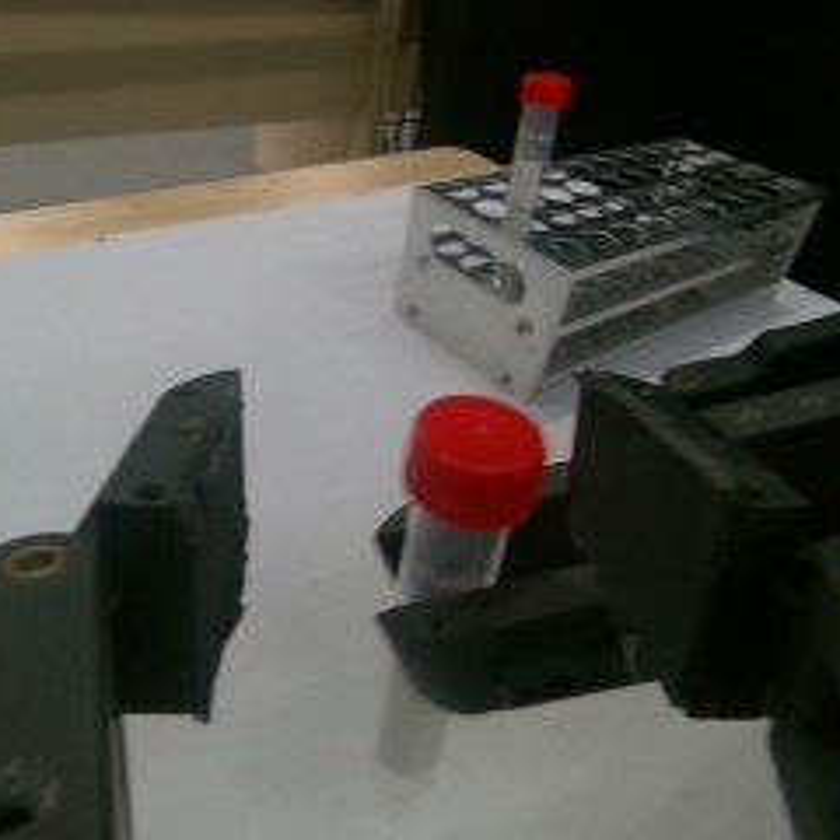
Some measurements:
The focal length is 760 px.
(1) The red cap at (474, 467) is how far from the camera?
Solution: roughly 4.4 in
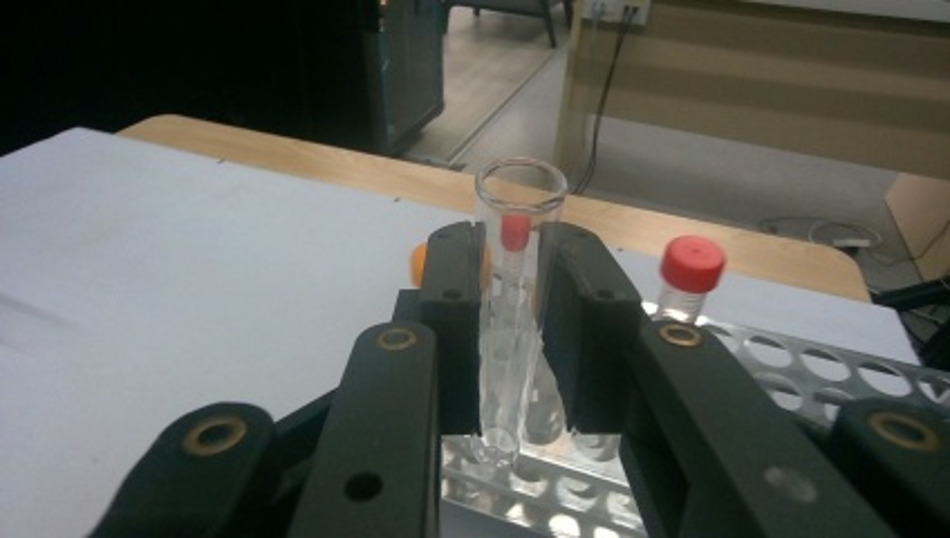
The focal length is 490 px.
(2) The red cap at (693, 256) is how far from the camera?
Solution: roughly 6.9 in
